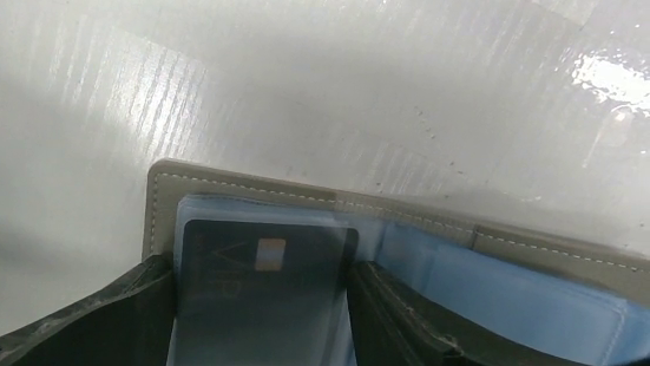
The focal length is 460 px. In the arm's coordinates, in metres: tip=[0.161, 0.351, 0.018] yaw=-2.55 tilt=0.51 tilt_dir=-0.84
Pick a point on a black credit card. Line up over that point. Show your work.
Black credit card: pixel (261, 288)
Spot straight below the gripper: (261, 269)
Offset right in the image ≈ -0.001 m
Offset up in the image ≈ -0.004 m
Image right, in the arm's axes = (cos(yaw), sin(yaw)) = (cos(-2.55), sin(-2.55)) = (-0.830, -0.558)
Image up, in the arm's axes = (-sin(yaw), cos(yaw)) = (0.558, -0.830)
Move = offset right × image right + offset up × image up = -0.001 × (-0.830, -0.558) + (-0.004) × (0.558, -0.830) = (-0.001, 0.004) m
Goal = tip + move = (0.161, 0.351) + (-0.001, 0.004) = (0.160, 0.355) m
Distance to move = √((-0.001)² + 0.004²) = 0.004 m
Lined up before moving (within 0.02 m)? 0.004 < 0.02, so yes
